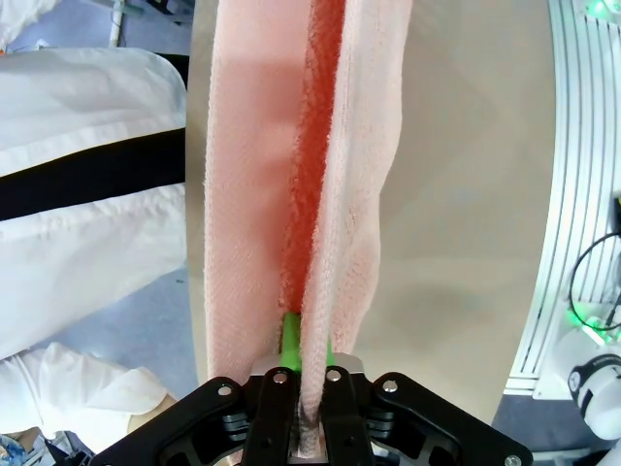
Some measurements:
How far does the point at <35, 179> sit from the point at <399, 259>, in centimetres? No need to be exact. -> Roughly 52 centimetres
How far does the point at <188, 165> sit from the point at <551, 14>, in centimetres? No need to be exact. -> Roughly 76 centimetres
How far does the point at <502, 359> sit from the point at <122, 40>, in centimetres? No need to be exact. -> Roughly 217 centimetres
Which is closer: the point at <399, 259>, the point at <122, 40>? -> The point at <399, 259>
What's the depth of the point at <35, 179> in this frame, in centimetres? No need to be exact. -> Roughly 33 centimetres
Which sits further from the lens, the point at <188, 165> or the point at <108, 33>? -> The point at <108, 33>
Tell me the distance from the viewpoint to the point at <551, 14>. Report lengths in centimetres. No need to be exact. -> Roughly 46 centimetres
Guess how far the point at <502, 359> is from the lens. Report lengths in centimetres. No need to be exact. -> Roughly 50 centimetres
